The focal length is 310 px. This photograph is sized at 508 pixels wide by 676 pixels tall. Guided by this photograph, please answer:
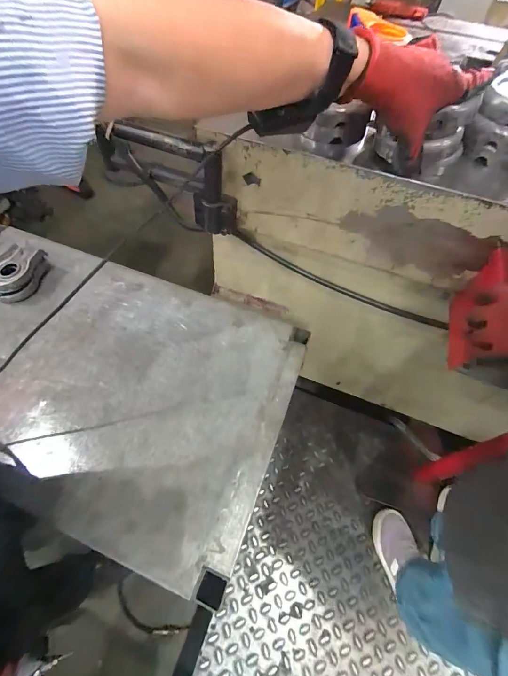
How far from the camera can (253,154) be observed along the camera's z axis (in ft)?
1.420

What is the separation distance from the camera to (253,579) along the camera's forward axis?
843 millimetres

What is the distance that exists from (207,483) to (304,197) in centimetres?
48.8

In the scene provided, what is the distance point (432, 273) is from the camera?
19.46 inches

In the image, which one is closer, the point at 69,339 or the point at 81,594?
the point at 69,339

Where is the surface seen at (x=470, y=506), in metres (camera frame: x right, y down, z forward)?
(0.293, 0.227, 0.442)

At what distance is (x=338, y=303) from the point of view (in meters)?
0.667

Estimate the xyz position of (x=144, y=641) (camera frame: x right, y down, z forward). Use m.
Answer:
(-0.325, 0.894, 0.968)

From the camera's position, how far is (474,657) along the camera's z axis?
521 millimetres

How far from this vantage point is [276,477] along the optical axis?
3.147 feet

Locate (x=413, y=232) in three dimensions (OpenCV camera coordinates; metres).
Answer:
(0.232, -0.155, 0.448)

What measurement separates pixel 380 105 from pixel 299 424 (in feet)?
2.956

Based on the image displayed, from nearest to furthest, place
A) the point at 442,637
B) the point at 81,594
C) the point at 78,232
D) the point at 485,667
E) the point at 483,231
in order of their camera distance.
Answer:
the point at 483,231 → the point at 485,667 → the point at 442,637 → the point at 81,594 → the point at 78,232

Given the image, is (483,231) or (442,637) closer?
(483,231)

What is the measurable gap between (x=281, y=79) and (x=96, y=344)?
0.585 meters

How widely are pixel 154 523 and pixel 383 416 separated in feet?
2.576

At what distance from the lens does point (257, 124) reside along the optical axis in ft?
1.032

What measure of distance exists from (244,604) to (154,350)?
2.240ft

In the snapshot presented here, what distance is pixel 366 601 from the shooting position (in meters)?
0.827

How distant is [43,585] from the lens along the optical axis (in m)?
0.900

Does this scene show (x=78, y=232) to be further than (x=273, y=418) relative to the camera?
Yes

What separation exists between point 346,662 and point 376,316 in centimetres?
80.8

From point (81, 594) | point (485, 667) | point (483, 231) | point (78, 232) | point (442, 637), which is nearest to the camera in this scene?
point (483, 231)
